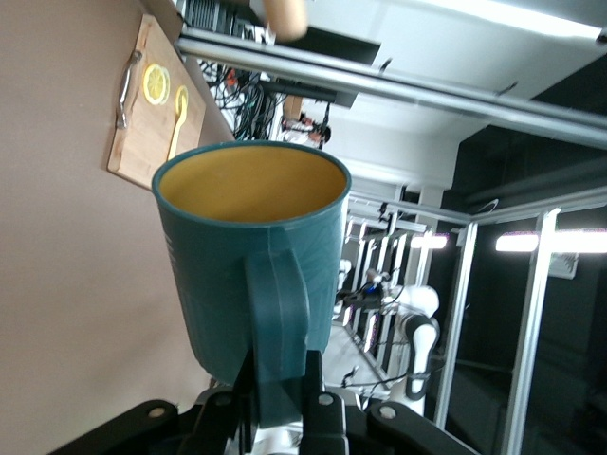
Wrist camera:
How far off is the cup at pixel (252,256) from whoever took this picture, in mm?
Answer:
117
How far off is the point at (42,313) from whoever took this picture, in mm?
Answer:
436
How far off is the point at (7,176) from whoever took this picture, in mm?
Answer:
348
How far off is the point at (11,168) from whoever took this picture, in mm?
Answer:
353
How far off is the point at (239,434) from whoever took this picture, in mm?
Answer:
115
